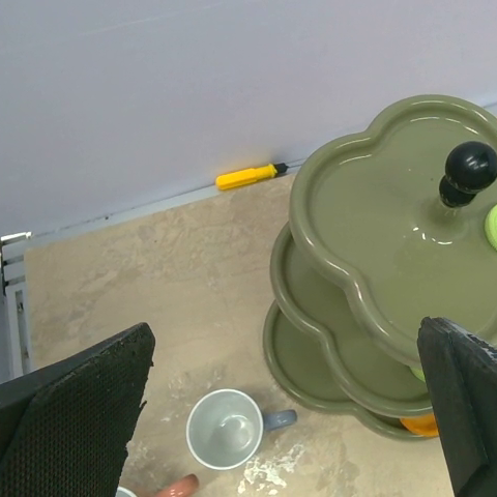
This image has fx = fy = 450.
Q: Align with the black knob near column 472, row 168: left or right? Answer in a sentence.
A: Relative to the end effector, the black knob near column 472, row 168 falls on the right.
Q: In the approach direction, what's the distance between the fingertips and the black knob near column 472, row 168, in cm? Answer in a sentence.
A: Depth-wise, along the approach, the black knob near column 472, row 168 lies in front of the fingers by 11.7 centimeters.
